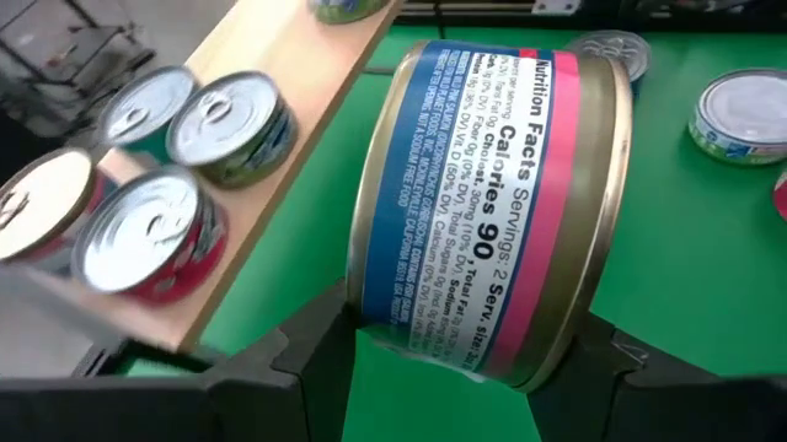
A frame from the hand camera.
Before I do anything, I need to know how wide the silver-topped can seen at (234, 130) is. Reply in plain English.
To fit around the silver-topped can seen at (234, 130), the fingers should spread 8 centimetres.

